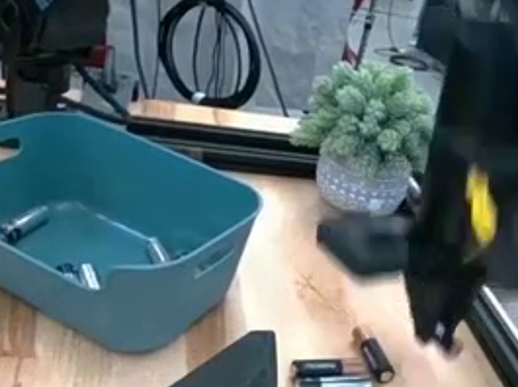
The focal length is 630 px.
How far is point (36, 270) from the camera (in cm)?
38.4
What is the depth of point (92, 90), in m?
0.66
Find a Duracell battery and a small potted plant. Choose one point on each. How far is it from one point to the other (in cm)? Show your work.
Duracell battery: at (376, 358), depth ≈ 44.3 cm
Small potted plant: at (366, 128), depth ≈ 56.4 cm
Offset across the image ≈ 18.5 cm
Depth offset = 56.4 - 44.3 = 12.1 cm
Total distance = sqrt(offset across the image^2 + depth offset^2) = sqrt(18.5^2 + 12.1^2) = 22.1 cm
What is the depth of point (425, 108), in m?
0.59
